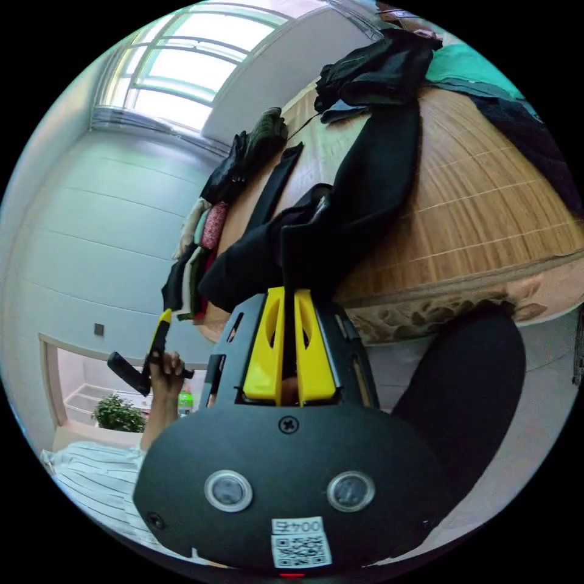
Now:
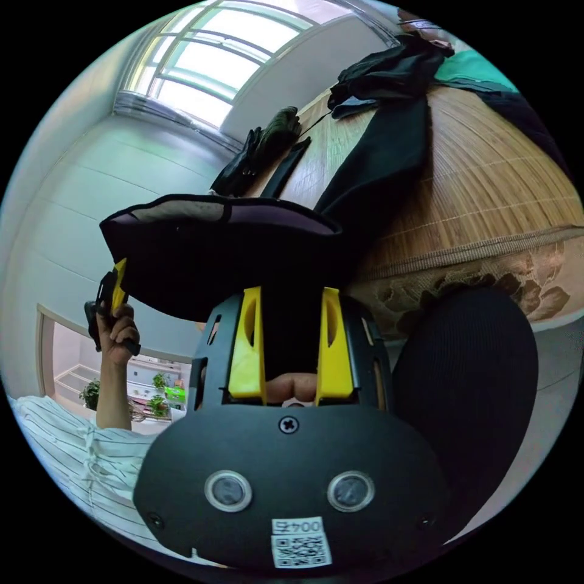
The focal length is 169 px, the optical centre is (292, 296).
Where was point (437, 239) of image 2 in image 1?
[426, 272]
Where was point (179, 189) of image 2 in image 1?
[166, 198]
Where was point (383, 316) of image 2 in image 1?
[381, 328]
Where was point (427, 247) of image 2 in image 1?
[417, 280]
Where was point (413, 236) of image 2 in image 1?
[406, 268]
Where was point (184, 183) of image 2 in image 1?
[171, 191]
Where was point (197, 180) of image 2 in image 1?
[184, 187]
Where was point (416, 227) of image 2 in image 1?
[409, 260]
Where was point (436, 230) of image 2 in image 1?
[425, 264]
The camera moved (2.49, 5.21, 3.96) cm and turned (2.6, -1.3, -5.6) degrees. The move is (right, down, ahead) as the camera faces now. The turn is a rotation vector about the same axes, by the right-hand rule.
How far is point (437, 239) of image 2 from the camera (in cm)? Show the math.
In image 1: (426, 272)
Lens distortion: too large to triangulate
Depth by eye ≈ 12.7 cm
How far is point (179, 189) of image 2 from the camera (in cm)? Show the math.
In image 1: (166, 198)
Lens distortion: too large to triangulate
Depth by eye ≈ 160.5 cm
